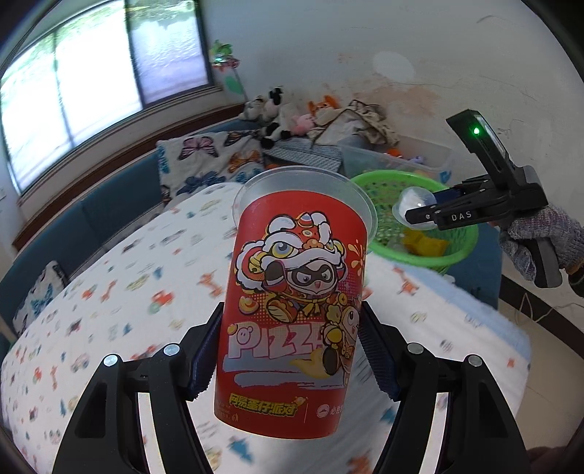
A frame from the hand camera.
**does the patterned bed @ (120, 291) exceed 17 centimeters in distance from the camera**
yes

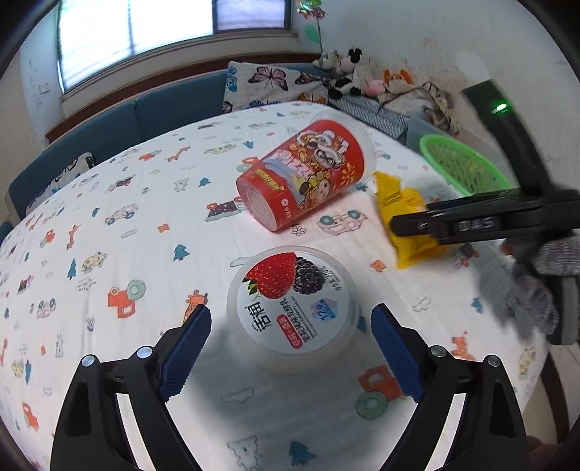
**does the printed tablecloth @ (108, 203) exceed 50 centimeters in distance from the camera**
no

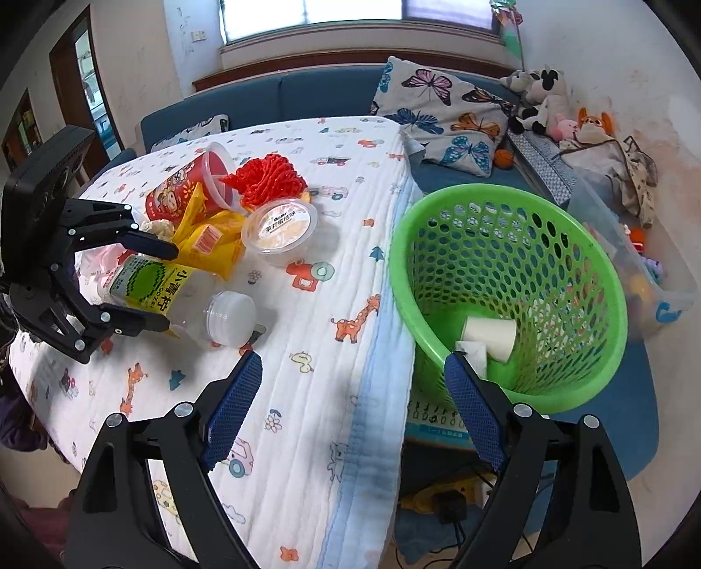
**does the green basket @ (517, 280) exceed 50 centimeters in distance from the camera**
no

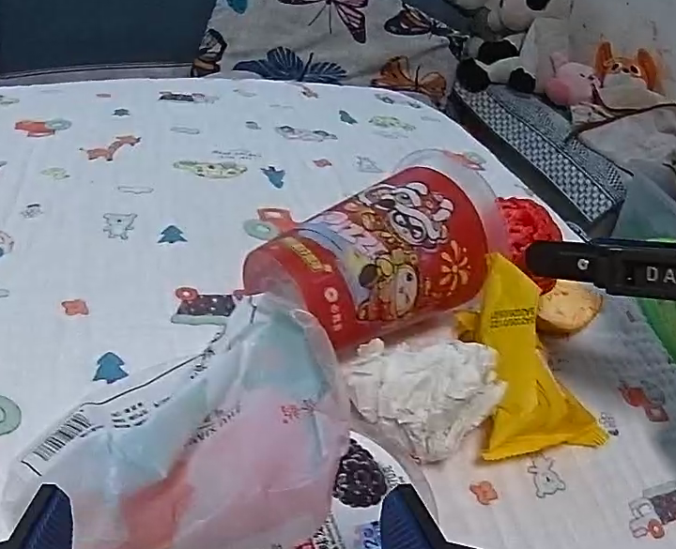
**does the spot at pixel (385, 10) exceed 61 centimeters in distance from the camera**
yes

